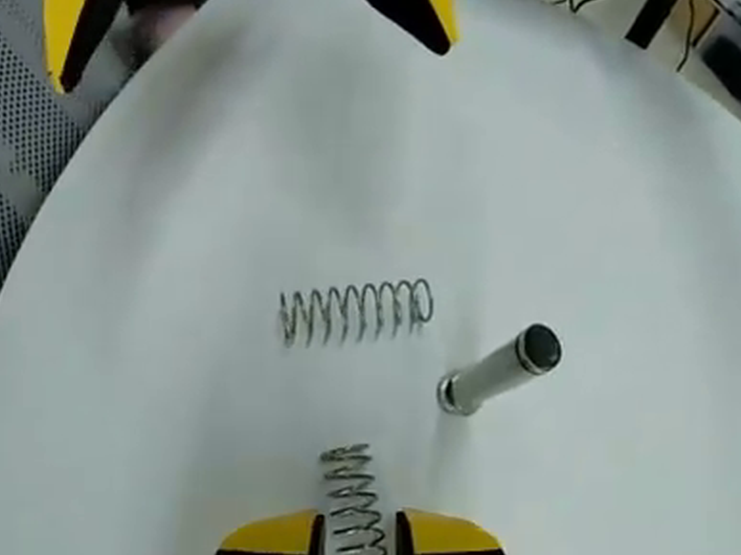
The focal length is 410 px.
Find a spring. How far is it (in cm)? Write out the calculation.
Pixel: (391, 305)
Edges: (280, 321), (434, 304)
Size in pixels = sqrt((434 - 280)**2 + (321 - 304)**2) = 155 px
Real size ~ 5.7 cm
Distance from the camera = focal length * real size / size in pixels = 410 * 5.7 / 155 = 15.1 cm
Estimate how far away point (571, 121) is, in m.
0.200
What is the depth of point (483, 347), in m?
0.145
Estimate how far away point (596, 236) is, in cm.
17.0
